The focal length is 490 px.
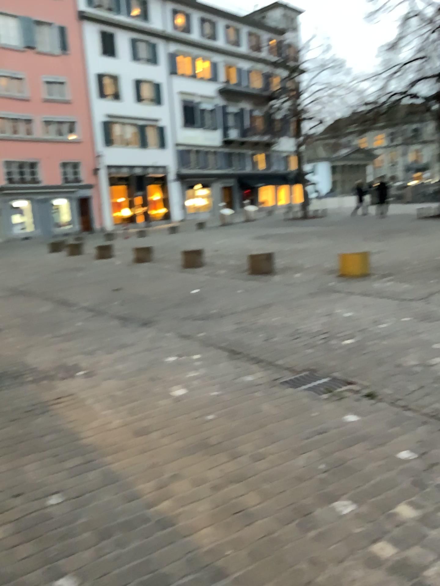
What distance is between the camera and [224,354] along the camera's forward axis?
472 centimetres

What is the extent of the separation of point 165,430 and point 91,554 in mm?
1170

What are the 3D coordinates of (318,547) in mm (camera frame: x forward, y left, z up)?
(1979, -402, -1053)

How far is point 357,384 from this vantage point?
3773mm

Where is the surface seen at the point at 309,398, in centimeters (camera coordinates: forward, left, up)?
(357, -66, -82)

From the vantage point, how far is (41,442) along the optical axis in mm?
3068

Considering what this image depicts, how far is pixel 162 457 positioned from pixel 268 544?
0.95 m

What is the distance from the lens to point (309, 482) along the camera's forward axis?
245 centimetres

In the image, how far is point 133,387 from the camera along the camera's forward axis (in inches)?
156

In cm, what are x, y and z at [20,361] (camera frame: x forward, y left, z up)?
(466, 188, -71)

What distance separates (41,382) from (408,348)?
325 cm

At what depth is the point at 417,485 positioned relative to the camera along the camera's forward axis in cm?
237

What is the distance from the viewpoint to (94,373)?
4.30 m

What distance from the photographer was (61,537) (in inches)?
84.0

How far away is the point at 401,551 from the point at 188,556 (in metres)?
0.84

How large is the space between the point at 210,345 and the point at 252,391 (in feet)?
4.08

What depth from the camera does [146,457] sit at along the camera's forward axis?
111 inches
